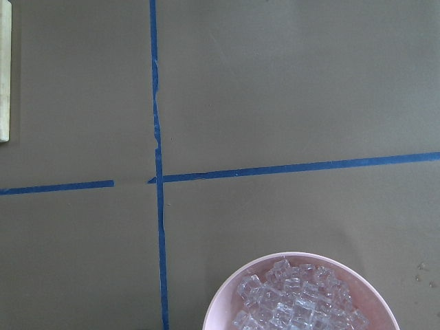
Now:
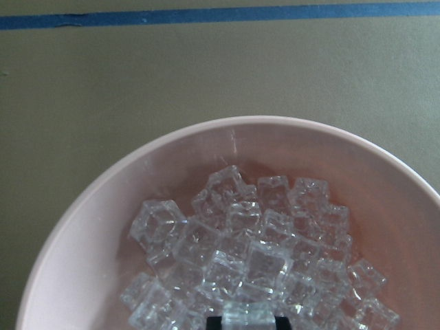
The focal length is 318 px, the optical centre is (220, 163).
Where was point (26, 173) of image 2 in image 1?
[180, 255]
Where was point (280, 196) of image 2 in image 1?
[310, 274]
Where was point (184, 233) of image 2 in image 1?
[263, 293]
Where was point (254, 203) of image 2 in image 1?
[297, 279]
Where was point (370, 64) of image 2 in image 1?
[364, 194]
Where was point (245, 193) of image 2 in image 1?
[292, 273]
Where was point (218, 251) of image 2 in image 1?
[279, 303]
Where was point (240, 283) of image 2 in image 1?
[290, 319]
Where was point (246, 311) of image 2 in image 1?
out of view
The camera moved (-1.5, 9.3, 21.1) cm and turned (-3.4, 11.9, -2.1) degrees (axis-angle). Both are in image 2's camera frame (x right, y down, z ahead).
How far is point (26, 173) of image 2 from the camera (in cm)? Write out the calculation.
Match in image 1: (180, 255)
Lens distortion: small
Without the rotation = (180, 255) rotated by (3.4, -11.9, 2.1) degrees = (108, 236)
Shift in x = 108 - 26 = 82 px
Pixels from centre = 108 - 220 = -112 px
Depth = (focal length · move right - pixels from centre · move ahead) / shift = (318 · (-1.5) - (-112) · 21.1) / 82 = (-477 - (-2363.2)) / 82 = 1886.2 / 82 = 23.0 cm
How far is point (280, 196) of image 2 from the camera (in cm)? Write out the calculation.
Match in image 1: (310, 274)
Lens distortion: small
Without the rotation = (310, 274) rotated by (3.4, -11.9, 2.1) degrees = (237, 252)
Shift in y = 252 - 196 = 56 px
Pixels from centre = 252 - 163 = 89 px
Depth = (focal length · move down - pixels from centre · move ahead) / shift = (318 · 9.3 - 89 · 21.1) / 56 = (2957.4 - 1877.9) / 56 = 1079.5 / 56 = 19.3 cm
